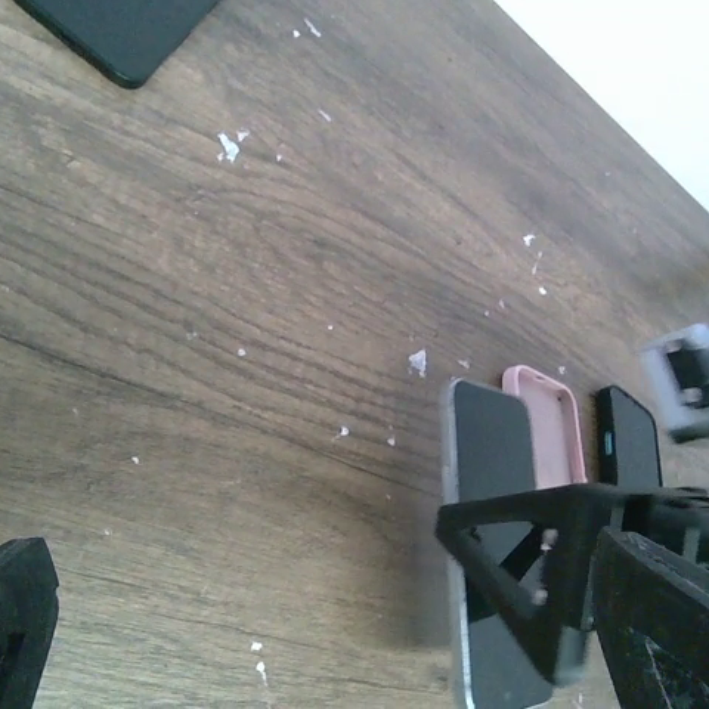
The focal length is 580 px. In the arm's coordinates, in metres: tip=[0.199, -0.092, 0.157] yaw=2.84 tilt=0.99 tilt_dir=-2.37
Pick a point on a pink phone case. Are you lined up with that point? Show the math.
Pink phone case: at (551, 402)
Where the gripper would land if it went straight down: (81, 585)
Gap right in the picture ≈ 0.319 m
Gap up in the picture ≈ 0.127 m
Picture right, in the arm's axes = (cos(yaw), sin(yaw)) = (cos(2.84), sin(2.84)) = (-0.955, 0.297)
Picture up, in the arm's axes = (-sin(yaw), cos(yaw)) = (-0.297, -0.955)
Move = gap right × picture right + gap up × picture up = 0.319 × (-0.955, 0.297) + 0.127 × (-0.297, -0.955) = (-0.342, -0.027) m
Target = tip + move = (0.199, -0.092) + (-0.342, -0.027) = (-0.143, -0.119) m
Length of the move = √((-0.342)² + (-0.027)²) = 0.343 m
Lined up (within 0.02 m)? 0.343 ≥ 0.02, so no
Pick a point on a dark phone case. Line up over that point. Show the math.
Dark phone case: at (124, 37)
Where the gripper would land if it went straight down: (81, 585)
Gap right in the picture ≈ -0.019 m (measured parallel to the ground, though from here the point appears right of the landing spot)
Gap up in the picture ≈ 0.250 m
Picture right, in the arm's axes = (cos(yaw), sin(yaw)) = (cos(2.84), sin(2.84)) = (-0.955, 0.297)
Picture up, in the arm's axes = (-sin(yaw), cos(yaw)) = (-0.297, -0.955)
Move = gap right × picture right + gap up × picture up = -0.019 × (-0.955, 0.297) + 0.250 × (-0.297, -0.955) = (-0.056, -0.244) m
Target = tip + move = (0.199, -0.092) + (-0.056, -0.244) = (0.143, -0.336) m
Length of the move = √((-0.056)² + (-0.244)²) = 0.250 m
Lined up to begin with (within 0.02 m)? 0.250 ≥ 0.02, so no
